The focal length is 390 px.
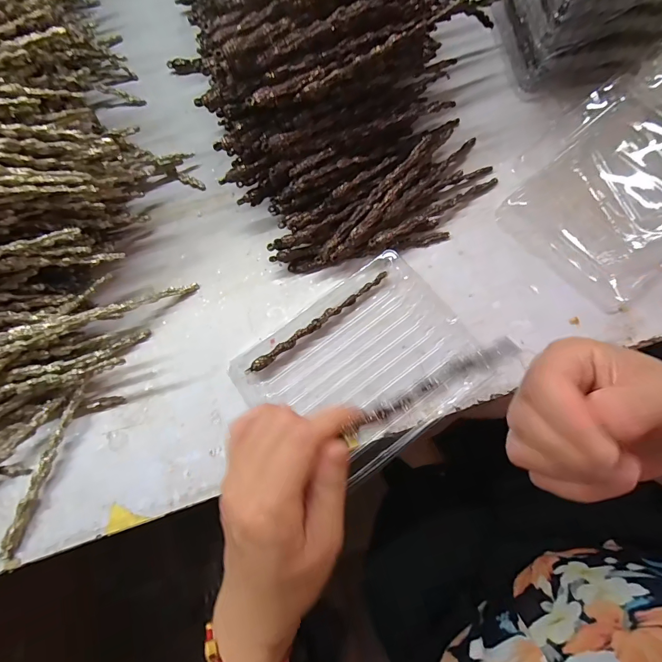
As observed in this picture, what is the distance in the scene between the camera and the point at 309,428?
8.40 inches

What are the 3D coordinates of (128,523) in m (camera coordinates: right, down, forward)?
(-0.164, 0.156, 0.316)

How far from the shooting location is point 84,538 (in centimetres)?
31.5

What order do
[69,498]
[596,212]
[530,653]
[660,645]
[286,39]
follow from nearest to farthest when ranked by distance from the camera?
1. [660,645]
2. [530,653]
3. [286,39]
4. [69,498]
5. [596,212]

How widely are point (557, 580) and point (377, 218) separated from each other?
0.31 m

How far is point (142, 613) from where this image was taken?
76.1 centimetres

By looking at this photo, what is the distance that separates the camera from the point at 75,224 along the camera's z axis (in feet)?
1.12

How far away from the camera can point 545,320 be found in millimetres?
347

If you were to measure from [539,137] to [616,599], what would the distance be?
1.272ft

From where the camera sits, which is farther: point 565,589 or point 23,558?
point 23,558

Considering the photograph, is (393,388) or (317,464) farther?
(393,388)

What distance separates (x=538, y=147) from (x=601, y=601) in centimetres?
38.0

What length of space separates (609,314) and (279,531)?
33.2cm

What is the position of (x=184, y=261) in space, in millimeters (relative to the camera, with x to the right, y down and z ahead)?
(-146, -69, 386)

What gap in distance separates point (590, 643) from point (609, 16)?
1.590 ft

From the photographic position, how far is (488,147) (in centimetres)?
40.7

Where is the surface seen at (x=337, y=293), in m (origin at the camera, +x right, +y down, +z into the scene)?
(0.006, -0.035, 0.366)

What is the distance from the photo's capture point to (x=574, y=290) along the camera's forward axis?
0.35 m

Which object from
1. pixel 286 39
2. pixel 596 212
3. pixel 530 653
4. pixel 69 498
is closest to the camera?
pixel 530 653

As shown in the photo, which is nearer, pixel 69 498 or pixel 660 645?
pixel 660 645

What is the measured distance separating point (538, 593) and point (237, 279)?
0.35 meters

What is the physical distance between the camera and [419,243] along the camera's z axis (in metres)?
0.37

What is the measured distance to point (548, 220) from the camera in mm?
370
